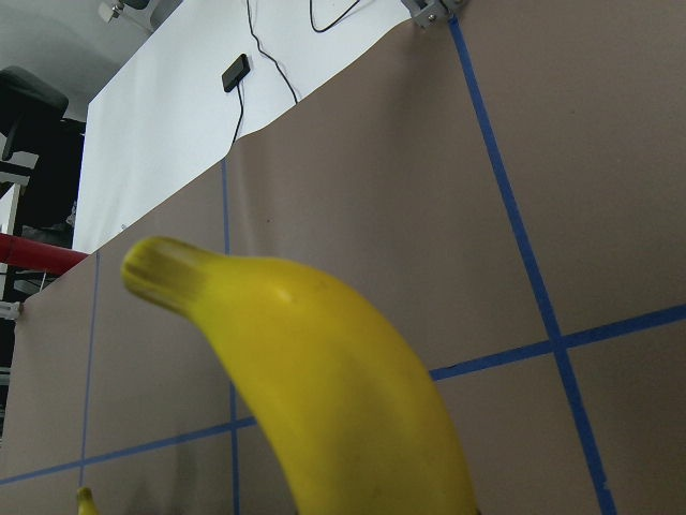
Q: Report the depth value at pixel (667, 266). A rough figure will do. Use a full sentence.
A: Pixel (667, 266) appears at a camera distance of 35 cm.
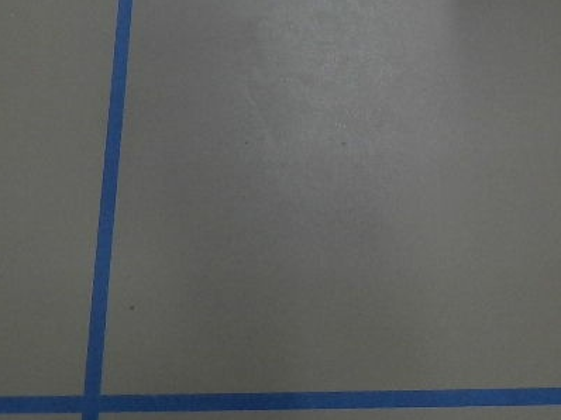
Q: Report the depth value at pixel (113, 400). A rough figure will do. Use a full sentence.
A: Pixel (113, 400) appears at a camera distance of 40 cm.
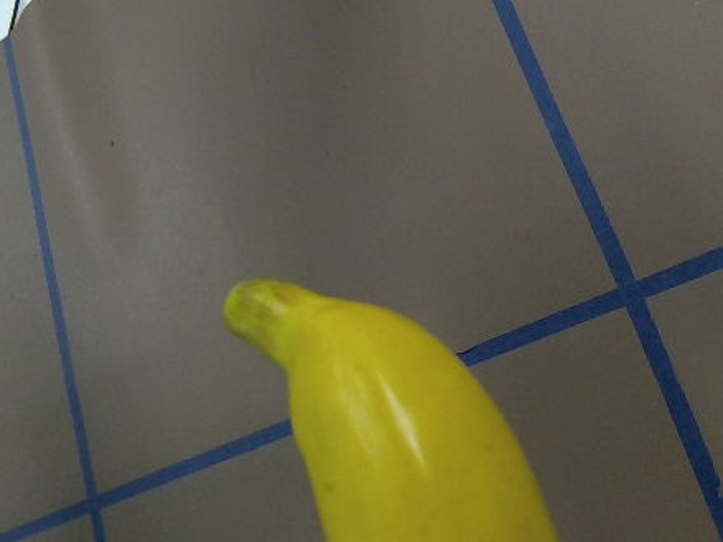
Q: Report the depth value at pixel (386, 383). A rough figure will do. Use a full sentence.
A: Pixel (386, 383) appears at a camera distance of 14 cm.
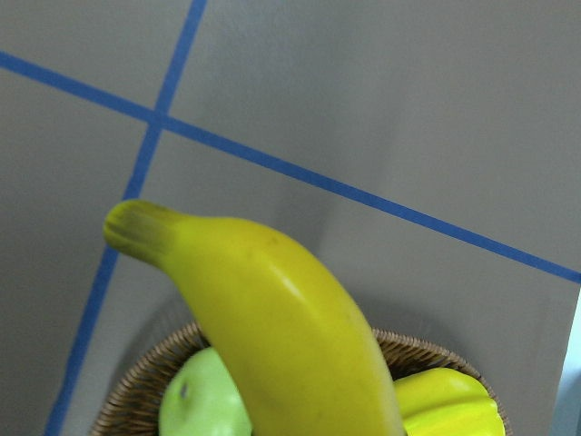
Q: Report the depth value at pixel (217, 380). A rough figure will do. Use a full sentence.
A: Pixel (217, 380) appears at a camera distance of 25 cm.
